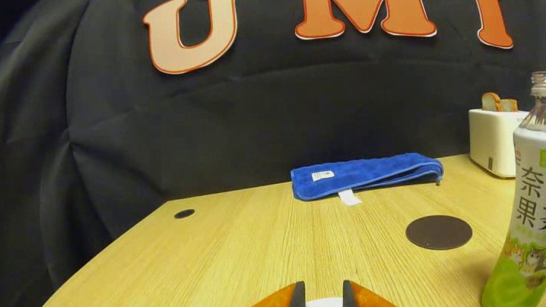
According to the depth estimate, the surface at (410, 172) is 45.9 cm from the camera.
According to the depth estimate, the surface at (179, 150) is 67.4 cm from the camera.
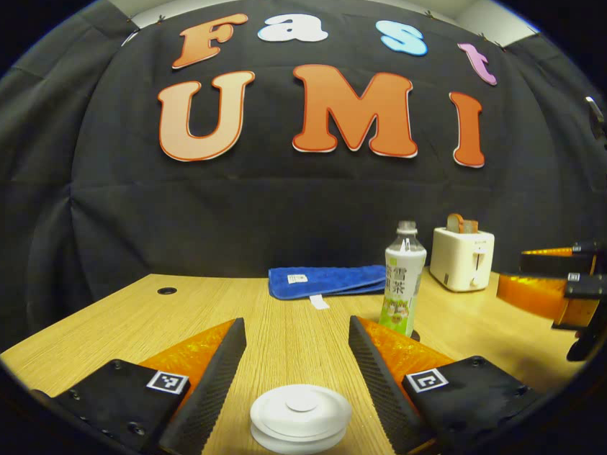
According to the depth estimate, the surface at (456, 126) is 54.0 cm from the camera.
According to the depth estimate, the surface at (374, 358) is 9.2 cm from the camera.
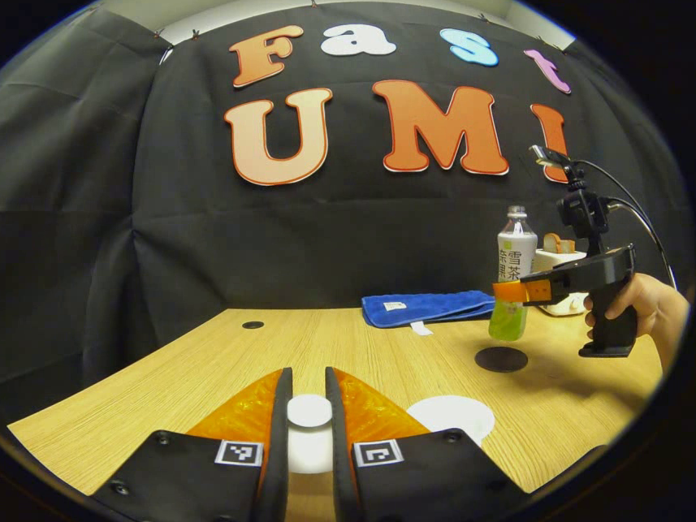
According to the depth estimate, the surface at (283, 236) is 68.9 cm from the camera.
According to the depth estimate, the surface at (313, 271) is 71.6 cm from the camera.
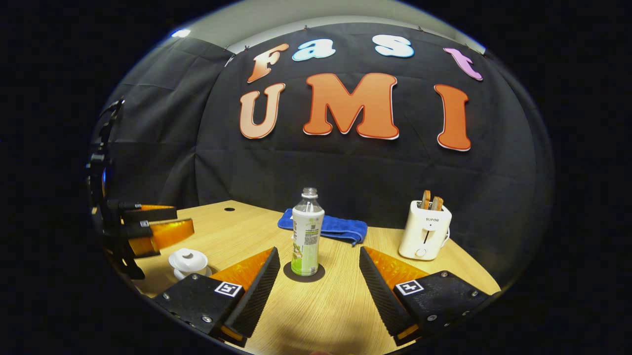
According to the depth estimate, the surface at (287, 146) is 61.1 cm from the camera.
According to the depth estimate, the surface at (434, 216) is 31.4 cm from the camera.
